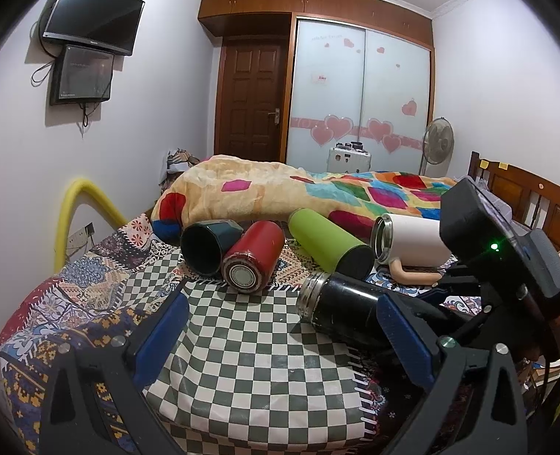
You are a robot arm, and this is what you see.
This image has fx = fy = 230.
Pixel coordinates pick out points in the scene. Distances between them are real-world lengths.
**Question:** How far is point x=407, y=111 away from point x=424, y=247? Round it. Write numbers in words.
**Answer:** Two hundred twenty-three centimetres.

**Question:** Point x=407, y=111 — depth? Round it. Write numbers in words.
**Answer:** One hundred eighty-three centimetres.

**Question:** Could you estimate how far point x=225, y=46 is from the camera? Round it. Write numbers in words.
**Answer:** Two hundred sixteen centimetres.

**Question:** At what distance from the camera does point x=320, y=119 appear? Round it. Write numbers in words.
**Answer:** One hundred ninety-nine centimetres.

